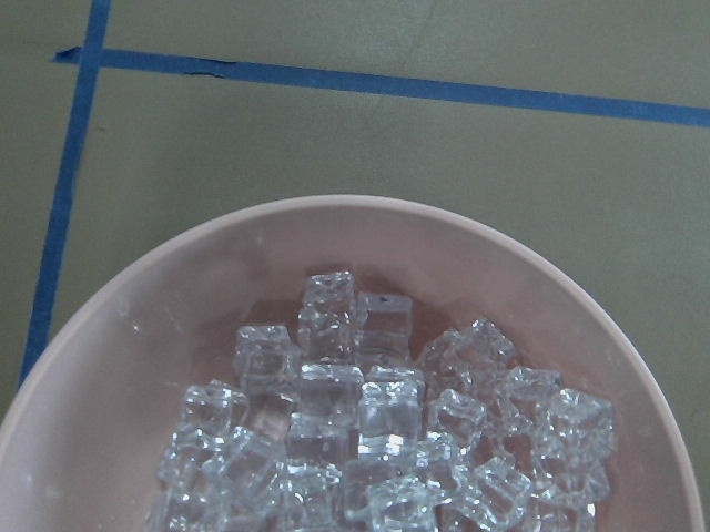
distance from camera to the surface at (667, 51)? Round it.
Looks like 27cm.
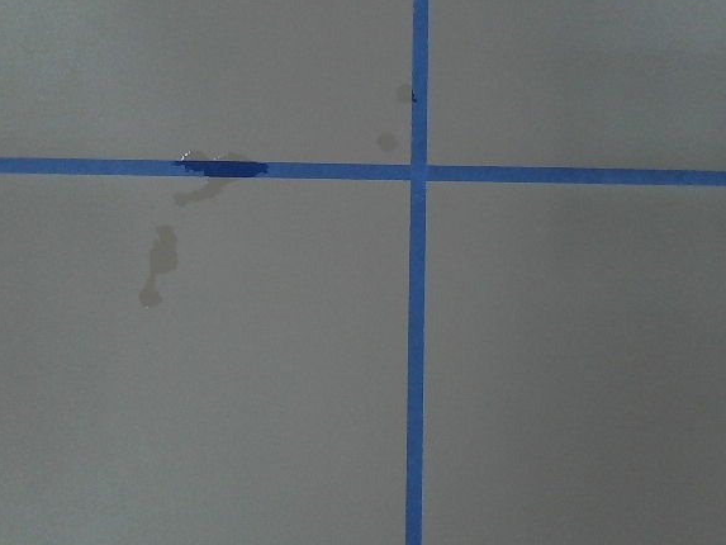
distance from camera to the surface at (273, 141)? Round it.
Looks like 37cm.
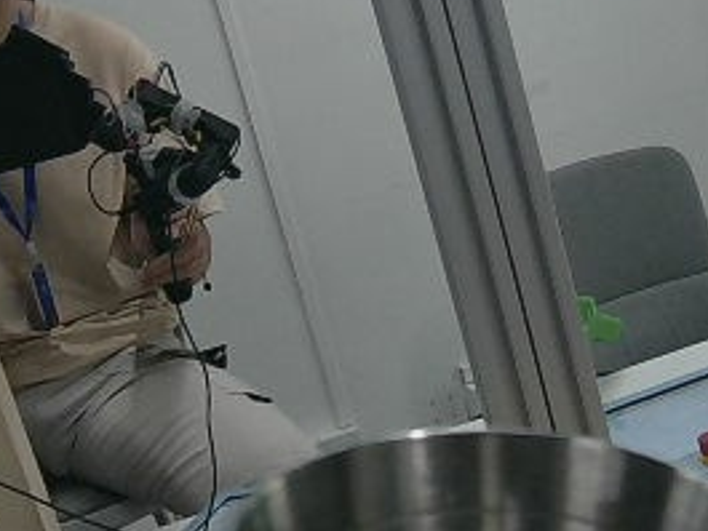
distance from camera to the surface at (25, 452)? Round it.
Looks like 130cm.
